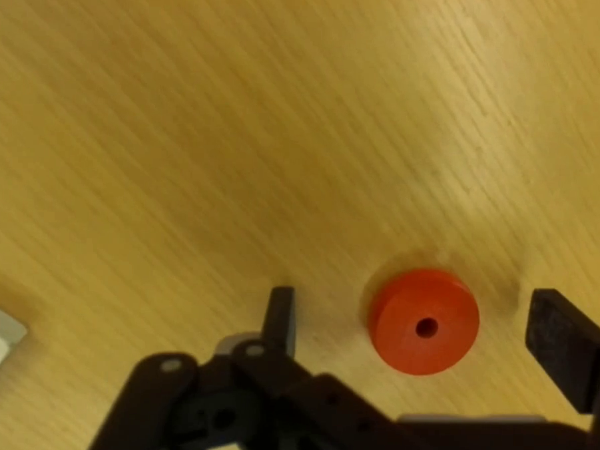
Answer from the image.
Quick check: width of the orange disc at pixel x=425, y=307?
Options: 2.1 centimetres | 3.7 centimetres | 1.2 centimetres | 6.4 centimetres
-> 3.7 centimetres
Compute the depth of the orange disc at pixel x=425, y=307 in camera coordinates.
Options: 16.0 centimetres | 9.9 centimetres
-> 16.0 centimetres
